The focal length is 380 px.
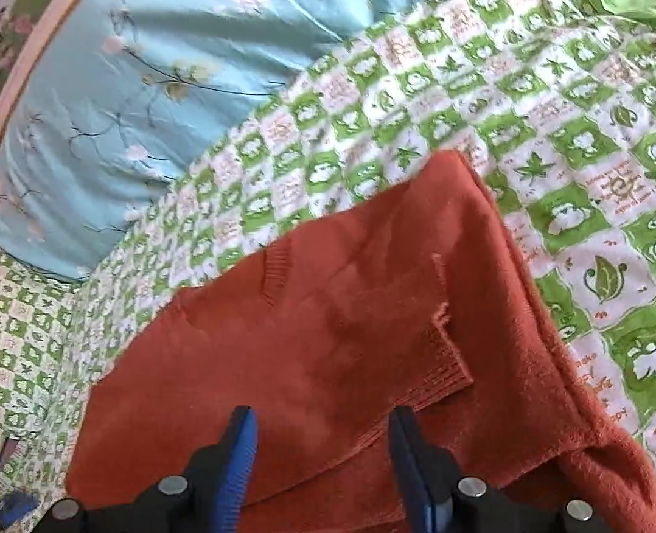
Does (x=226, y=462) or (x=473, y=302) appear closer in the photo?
(x=226, y=462)

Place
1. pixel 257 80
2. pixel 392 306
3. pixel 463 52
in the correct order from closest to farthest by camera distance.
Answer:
1. pixel 392 306
2. pixel 463 52
3. pixel 257 80

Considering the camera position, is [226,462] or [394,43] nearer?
[226,462]

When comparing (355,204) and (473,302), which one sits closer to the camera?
(473,302)

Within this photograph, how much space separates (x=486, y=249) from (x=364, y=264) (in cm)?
9.4

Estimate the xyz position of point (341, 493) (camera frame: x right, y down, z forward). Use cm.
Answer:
(0.7, 10.1, 14.5)

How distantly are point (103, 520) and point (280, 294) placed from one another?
0.766 feet

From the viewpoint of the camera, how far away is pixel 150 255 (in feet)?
1.57

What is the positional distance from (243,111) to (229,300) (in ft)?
0.85

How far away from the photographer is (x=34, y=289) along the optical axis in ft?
1.91

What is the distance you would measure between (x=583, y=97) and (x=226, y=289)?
1.099ft

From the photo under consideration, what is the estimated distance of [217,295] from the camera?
332mm

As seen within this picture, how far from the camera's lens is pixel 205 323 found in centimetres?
32.5

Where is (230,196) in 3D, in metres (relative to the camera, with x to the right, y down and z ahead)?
(-0.111, -0.082, 0.416)

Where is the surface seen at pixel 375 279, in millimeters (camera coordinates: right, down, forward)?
(30, 8, 231)

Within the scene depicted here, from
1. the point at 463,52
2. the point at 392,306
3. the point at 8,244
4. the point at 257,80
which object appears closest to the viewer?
the point at 392,306

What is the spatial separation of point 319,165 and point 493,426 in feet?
0.95

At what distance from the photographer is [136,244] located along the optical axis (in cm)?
51.9

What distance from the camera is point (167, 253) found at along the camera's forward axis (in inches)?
17.67

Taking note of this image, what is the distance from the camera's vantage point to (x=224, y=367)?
26.6cm

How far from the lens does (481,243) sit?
176 mm

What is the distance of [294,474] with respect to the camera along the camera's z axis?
0.17m
